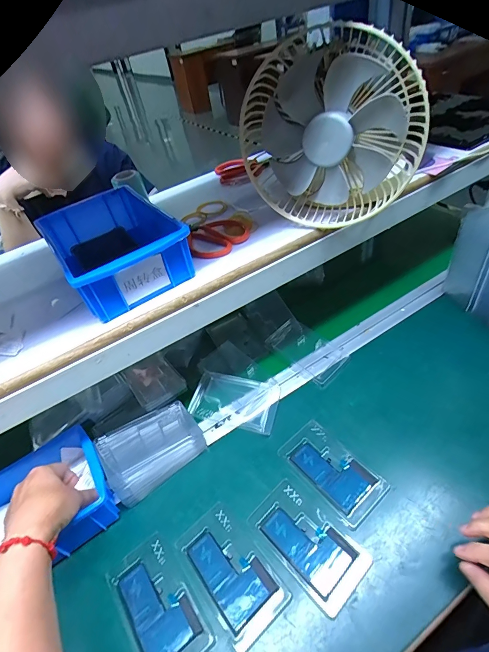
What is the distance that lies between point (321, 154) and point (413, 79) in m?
0.104

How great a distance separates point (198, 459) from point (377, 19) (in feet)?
3.067

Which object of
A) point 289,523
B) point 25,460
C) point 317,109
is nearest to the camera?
point 317,109

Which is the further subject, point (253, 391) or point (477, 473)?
point (253, 391)

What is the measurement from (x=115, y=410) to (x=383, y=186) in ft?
1.646

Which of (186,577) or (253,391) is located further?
(253,391)

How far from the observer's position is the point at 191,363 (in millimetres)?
619

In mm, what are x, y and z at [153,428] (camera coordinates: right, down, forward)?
(-128, 145, 493)

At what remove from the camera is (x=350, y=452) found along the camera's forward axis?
18.18 inches

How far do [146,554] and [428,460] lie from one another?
1.210ft

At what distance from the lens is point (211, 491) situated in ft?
1.503

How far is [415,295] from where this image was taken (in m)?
0.652

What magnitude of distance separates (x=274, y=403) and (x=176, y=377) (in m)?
0.166

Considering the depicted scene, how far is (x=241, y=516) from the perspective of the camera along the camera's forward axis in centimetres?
42.8

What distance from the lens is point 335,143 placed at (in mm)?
379

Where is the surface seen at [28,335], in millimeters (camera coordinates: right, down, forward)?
(-240, 11, 389)

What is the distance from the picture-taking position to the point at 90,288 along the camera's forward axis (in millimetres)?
346

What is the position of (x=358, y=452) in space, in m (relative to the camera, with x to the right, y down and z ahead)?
(0.151, 0.168, 0.463)

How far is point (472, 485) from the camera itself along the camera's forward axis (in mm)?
425

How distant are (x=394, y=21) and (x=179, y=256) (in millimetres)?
735

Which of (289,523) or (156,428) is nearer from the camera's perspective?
(289,523)

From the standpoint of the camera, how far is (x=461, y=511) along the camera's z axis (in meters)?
0.406

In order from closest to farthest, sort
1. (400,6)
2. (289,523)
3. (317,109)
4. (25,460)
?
(317,109) → (289,523) → (25,460) → (400,6)
